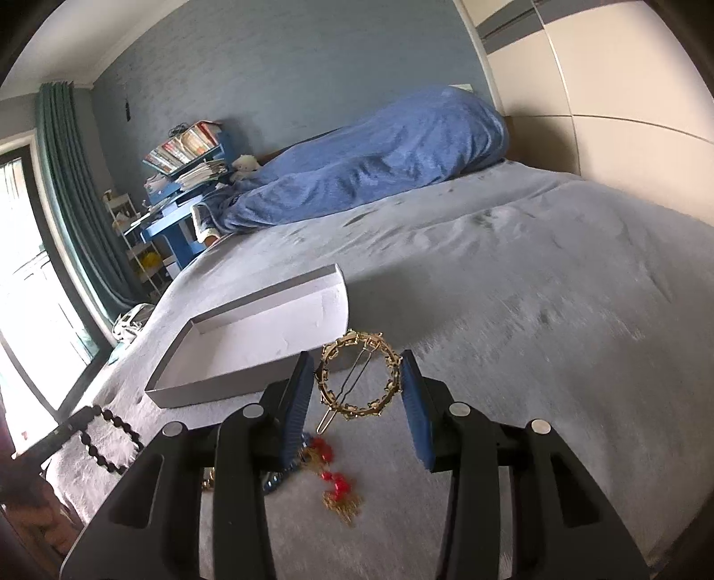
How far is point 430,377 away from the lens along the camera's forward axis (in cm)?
22.4

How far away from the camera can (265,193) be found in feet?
3.59

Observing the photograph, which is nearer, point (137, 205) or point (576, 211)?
point (576, 211)

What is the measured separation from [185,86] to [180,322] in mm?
2013

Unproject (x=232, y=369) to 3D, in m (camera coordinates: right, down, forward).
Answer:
(-0.159, 0.100, 0.327)

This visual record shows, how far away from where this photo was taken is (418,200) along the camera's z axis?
0.74 meters

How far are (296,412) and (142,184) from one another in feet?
8.41

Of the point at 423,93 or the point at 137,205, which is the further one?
the point at 137,205

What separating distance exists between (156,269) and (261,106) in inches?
61.01

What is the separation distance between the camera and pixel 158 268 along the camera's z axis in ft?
6.24

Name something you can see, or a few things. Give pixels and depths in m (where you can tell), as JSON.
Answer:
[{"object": "bracelet", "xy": [105, 442]}, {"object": "round gold hair clip", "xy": [357, 377], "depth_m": 0.255}, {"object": "grey bedspread", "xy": [536, 312], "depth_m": 0.236}, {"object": "box", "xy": [250, 330], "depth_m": 0.398}]

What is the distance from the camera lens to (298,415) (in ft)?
0.28

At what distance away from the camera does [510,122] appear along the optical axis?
2.868 feet

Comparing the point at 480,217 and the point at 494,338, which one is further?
the point at 480,217

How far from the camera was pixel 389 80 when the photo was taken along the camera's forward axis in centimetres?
141.0

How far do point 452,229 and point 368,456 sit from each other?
0.43 m

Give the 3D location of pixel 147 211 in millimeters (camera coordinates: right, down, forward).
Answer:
(-1353, -536, 1379)

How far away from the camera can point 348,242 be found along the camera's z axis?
23.88 inches
